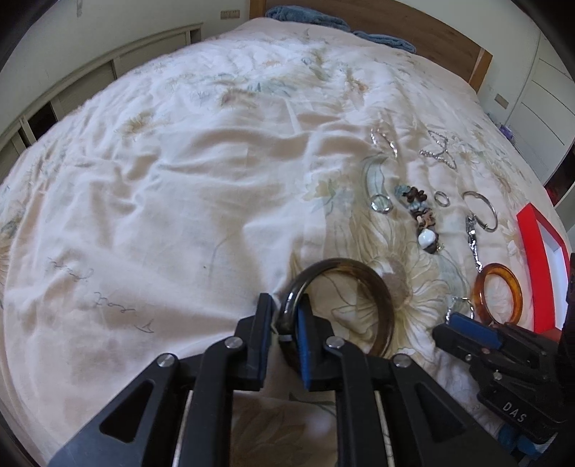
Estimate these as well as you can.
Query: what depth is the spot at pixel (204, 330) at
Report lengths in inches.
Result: Depth: 3.8 inches.
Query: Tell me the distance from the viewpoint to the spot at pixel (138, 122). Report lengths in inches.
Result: I'd say 8.8 inches.
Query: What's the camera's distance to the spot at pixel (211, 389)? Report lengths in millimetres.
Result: About 51 millimetres.
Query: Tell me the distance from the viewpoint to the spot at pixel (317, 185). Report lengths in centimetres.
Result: Close to 15.4 centimetres.
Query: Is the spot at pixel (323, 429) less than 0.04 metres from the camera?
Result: No
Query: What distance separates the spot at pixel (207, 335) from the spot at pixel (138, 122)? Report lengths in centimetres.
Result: Straight line: 28.9 centimetres.
